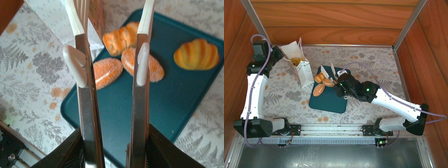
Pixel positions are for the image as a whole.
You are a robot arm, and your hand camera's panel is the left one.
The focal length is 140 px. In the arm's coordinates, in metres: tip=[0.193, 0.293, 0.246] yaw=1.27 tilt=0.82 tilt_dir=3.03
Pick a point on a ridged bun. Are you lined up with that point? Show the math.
Ridged bun: pixel (196, 54)
Going straight down, the gripper lands at: (135, 131)
Offset right in the image ≈ 0.140 m
Offset up in the image ≈ 0.152 m
Image right, in the arm's axes = (cos(yaw), sin(yaw)) = (cos(1.27), sin(1.27)) = (0.296, 0.955)
Image up, in the arm's axes = (-sin(yaw), cos(yaw)) = (-0.955, 0.296)
Move = offset right × image right + offset up × image up = 0.140 × (0.296, 0.955) + 0.152 × (-0.955, 0.296) = (-0.104, 0.179) m
Goal = tip + move = (0.193, 0.293) + (-0.104, 0.179) = (0.089, 0.472) m
Distance to move = √((-0.104)² + 0.179²) = 0.207 m
Lined up (within 0.02 m)? 0.207 ≥ 0.02, so no
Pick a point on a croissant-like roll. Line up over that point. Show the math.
Croissant-like roll: pixel (121, 39)
Going straight down, the gripper lands at: (135, 131)
Offset right in the image ≈ -0.017 m
Offset up in the image ≈ 0.214 m
Image right, in the arm's axes = (cos(yaw), sin(yaw)) = (cos(1.27), sin(1.27)) = (0.296, 0.955)
Image up, in the arm's axes = (-sin(yaw), cos(yaw)) = (-0.955, 0.296)
Move = offset right × image right + offset up × image up = -0.017 × (0.296, 0.955) + 0.214 × (-0.955, 0.296) = (-0.209, 0.047) m
Goal = tip + move = (0.193, 0.293) + (-0.209, 0.047) = (-0.016, 0.340) m
Distance to move = √((-0.209)² + 0.047²) = 0.214 m
Lined up already (within 0.02 m)? 0.214 ≥ 0.02, so no
